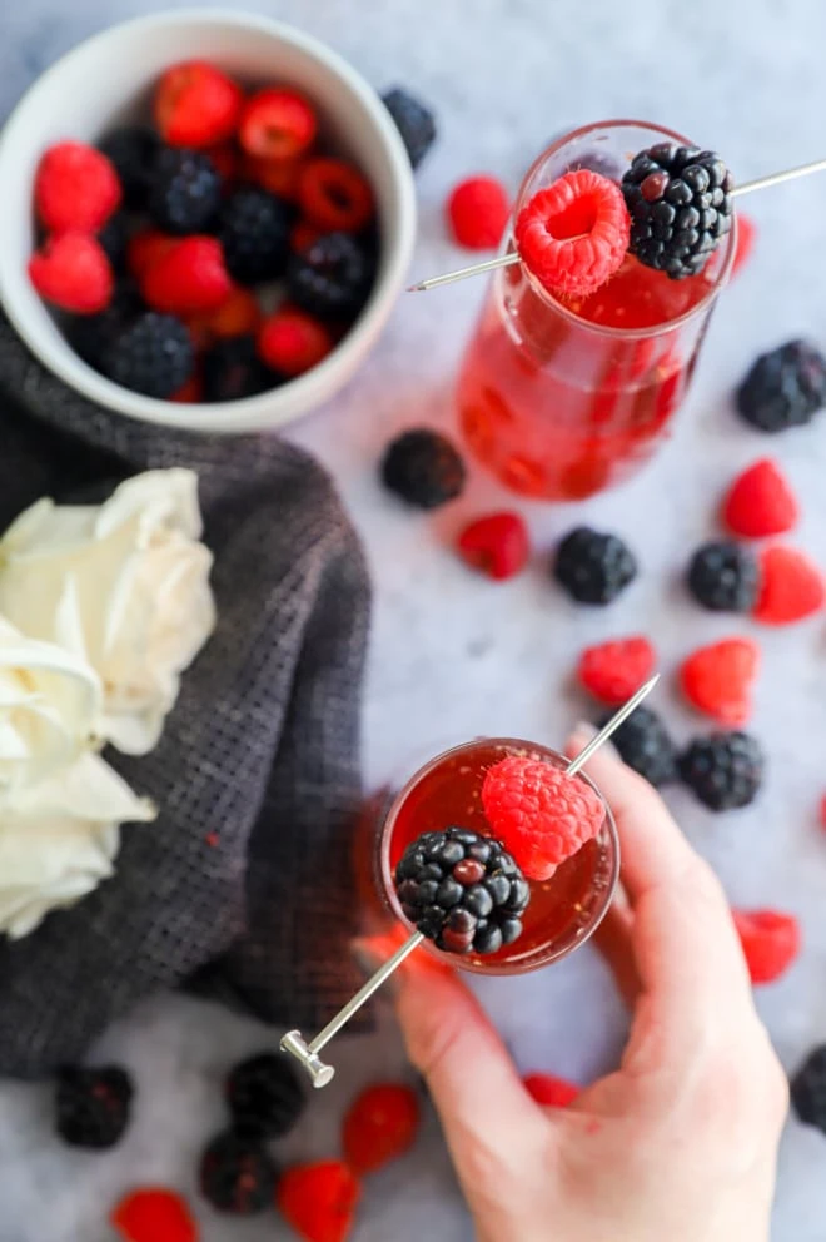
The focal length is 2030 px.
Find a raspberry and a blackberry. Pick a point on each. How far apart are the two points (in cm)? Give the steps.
Raspberry: pixel (575, 233), depth ≈ 39.0 cm
Blackberry: pixel (677, 207), depth ≈ 38.5 cm
Gap in the image plane ≈ 1.9 cm
Depth gap = 39.0 − 38.5 = 0.5 cm
Straight-line distance = √(gap in the image plane² + depth gap²) = √(1.9² + 0.5²) = 2.0 cm
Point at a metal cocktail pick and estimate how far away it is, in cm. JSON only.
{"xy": [417, 939], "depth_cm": 37.4}
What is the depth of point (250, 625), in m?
0.458
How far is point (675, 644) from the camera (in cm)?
50.8
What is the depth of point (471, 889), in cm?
36.6
